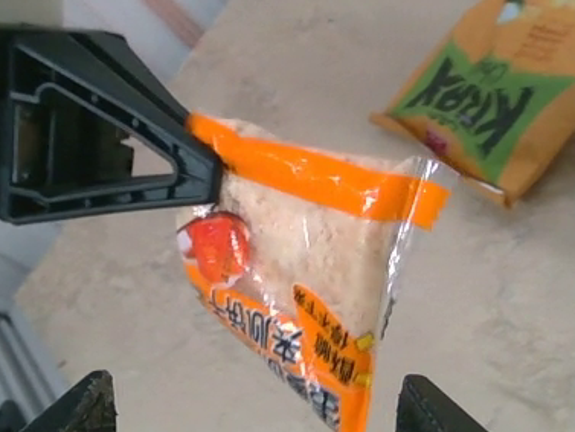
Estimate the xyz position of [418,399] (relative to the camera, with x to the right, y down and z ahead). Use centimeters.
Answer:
(1.9, 2.6, 8.9)

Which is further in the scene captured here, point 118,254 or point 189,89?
point 189,89

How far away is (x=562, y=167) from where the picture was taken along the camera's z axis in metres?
0.386

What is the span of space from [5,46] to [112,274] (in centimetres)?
47.0

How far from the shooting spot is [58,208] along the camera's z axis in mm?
200

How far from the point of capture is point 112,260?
25.40 inches

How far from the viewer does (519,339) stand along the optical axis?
347 millimetres

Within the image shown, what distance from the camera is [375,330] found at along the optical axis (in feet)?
0.490

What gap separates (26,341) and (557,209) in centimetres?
56.9

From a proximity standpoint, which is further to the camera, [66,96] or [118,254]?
[118,254]

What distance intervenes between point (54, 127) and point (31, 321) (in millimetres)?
554

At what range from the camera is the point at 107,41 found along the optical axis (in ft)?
0.694

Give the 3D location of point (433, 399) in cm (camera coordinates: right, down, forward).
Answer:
(2.1, 2.6, 8.7)

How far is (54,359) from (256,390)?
0.284 m

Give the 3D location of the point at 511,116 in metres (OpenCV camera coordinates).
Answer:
(0.141, -0.063, 0.385)

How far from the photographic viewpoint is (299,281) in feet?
0.533

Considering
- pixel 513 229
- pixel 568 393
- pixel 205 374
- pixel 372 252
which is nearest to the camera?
pixel 372 252

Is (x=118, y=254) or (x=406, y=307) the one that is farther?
(x=118, y=254)

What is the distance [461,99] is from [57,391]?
1.508ft

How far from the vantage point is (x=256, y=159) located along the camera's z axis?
0.170 meters

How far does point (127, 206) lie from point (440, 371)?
243 mm

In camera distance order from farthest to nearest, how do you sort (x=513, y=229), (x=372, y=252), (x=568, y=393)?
1. (x=513, y=229)
2. (x=568, y=393)
3. (x=372, y=252)

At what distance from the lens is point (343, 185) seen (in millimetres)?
147
